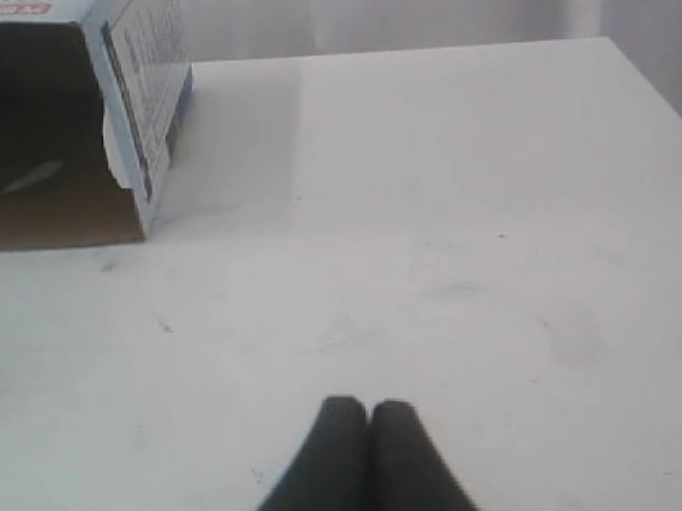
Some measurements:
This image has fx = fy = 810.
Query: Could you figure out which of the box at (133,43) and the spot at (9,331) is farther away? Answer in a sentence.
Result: As for the box at (133,43) and the spot at (9,331), the farther away is the box at (133,43).
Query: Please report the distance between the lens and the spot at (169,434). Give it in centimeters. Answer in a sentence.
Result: In this image, the depth of the spot at (169,434) is roughly 34.6 centimeters.
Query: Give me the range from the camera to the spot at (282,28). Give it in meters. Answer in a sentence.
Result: Seen from the camera, the spot at (282,28) lies at a depth of 0.765 meters.
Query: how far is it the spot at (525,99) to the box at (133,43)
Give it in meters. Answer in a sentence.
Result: Going straight from the spot at (525,99) to the box at (133,43) covers 0.288 meters.
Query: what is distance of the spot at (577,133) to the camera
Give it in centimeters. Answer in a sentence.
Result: Relative to the camera, the spot at (577,133) sits at a depth of 55.1 centimeters.
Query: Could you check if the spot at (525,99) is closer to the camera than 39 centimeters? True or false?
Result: False.
